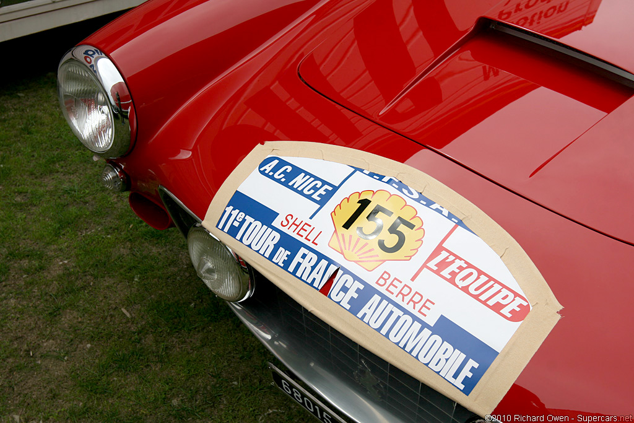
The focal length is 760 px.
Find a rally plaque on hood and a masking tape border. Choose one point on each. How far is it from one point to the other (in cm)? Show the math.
Rally plaque on hood: at (390, 263), depth: about 97.5 cm
Masking tape border: at (369, 337), depth: about 95.6 cm
Offset across the image: about 9.6 cm
Depth offset = 97.5 - 95.6 = 1.9 cm
Distance = sqrt(offset across the image^2 + depth offset^2) = sqrt(9.6^2 + 1.9^2) = 9.8 cm
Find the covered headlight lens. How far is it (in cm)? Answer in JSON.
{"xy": [96, 102], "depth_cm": 123.6}
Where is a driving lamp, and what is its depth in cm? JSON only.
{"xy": [218, 266], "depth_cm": 119.0}
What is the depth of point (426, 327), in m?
0.935
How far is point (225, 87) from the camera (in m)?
1.254
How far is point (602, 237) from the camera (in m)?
0.987
